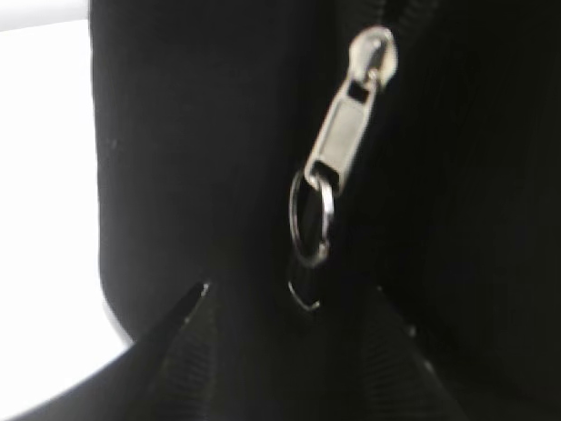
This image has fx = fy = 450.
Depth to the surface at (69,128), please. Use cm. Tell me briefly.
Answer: The distance between the lens and the surface at (69,128) is 24.3 cm.
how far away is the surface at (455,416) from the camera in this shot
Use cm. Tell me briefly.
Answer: Along the camera's viewing axis, the surface at (455,416) is 6.5 cm out.
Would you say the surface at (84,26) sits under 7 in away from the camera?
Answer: No
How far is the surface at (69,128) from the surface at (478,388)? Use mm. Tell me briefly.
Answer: The real-world distance between the surface at (69,128) and the surface at (478,388) is approximately 236 mm.
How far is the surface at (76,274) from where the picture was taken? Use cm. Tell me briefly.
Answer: The surface at (76,274) appears at a camera distance of 18.2 cm.
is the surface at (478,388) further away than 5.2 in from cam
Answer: No
